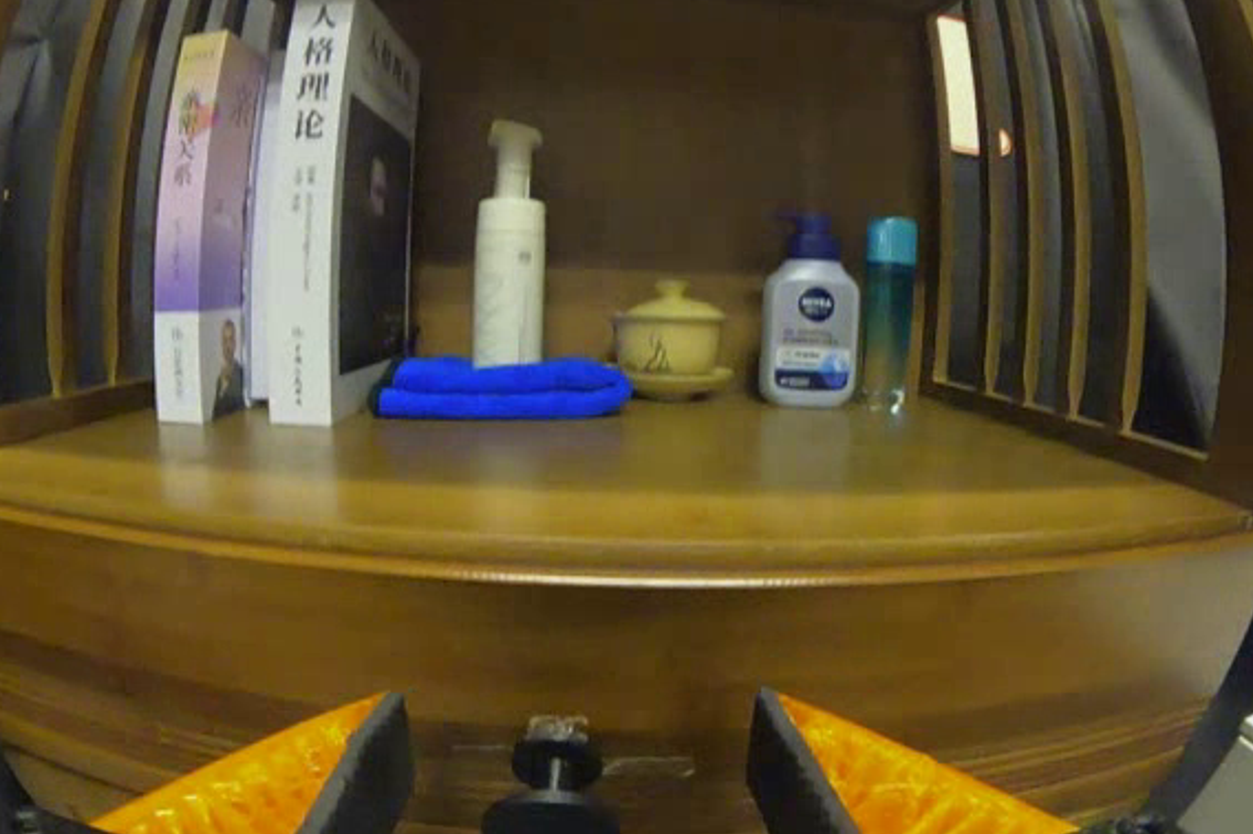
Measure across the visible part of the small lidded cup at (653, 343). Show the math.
Real span ≈ 6.5 cm
Edge pixels: (615, 348), (722, 336)
Apparent span = √((722 - 615)² + (348 - 336)²) = 108 px
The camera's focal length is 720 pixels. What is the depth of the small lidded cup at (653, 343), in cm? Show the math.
Distance = focal length · real span / apparent span = 720 · 6.5 / 108 = 43.3 cm
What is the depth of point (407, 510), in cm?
21.1
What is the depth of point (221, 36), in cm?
27.9
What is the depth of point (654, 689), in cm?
19.0
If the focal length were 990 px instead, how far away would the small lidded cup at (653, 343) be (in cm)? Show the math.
Distance = focal length · real span / apparent span = 990 · 6.5 / 108 = 59.6 cm
